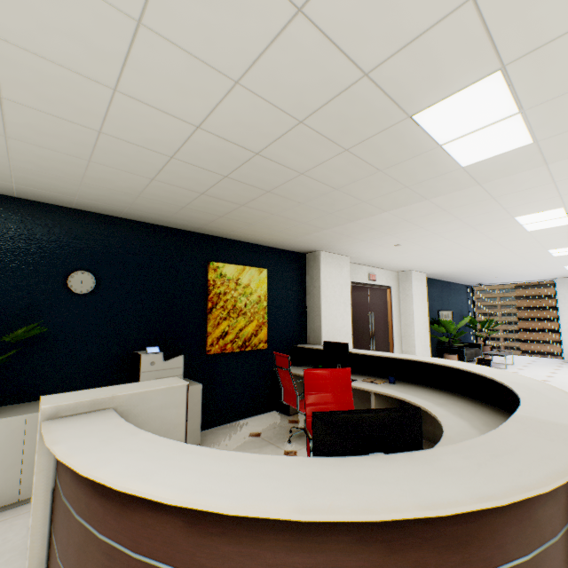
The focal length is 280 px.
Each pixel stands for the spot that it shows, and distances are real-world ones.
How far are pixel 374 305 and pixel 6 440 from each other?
286 inches

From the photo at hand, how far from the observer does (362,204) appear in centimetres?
335

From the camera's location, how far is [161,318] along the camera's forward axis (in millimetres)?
3996

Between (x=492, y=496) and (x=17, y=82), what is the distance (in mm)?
2896

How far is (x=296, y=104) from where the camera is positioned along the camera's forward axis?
1.75 metres

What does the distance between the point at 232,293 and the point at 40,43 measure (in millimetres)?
3649

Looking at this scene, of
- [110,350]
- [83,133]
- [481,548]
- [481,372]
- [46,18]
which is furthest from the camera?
[110,350]

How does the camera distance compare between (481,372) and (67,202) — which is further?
(67,202)

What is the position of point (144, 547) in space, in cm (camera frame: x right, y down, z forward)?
(-51, 96, 104)

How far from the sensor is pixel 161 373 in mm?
3473

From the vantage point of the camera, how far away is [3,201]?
3.04 metres

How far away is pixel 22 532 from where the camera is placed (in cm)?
227

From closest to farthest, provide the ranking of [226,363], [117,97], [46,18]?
[46,18] < [117,97] < [226,363]

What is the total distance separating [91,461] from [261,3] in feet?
6.62

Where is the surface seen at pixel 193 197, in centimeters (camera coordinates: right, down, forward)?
(-100, -95, 313)

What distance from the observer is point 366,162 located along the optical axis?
2.43 meters

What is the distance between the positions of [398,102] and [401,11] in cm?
56

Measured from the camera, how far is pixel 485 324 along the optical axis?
37.9 ft

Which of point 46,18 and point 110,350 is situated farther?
point 110,350

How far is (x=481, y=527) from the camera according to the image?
3.22 ft

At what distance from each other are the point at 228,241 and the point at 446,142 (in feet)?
11.4

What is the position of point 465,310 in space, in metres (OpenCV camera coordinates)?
(7.90, 1.14, 12.36)

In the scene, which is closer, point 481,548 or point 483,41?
point 481,548
